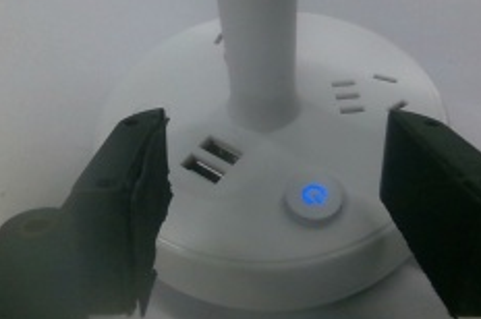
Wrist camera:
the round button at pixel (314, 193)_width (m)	0.015
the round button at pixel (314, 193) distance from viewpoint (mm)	120
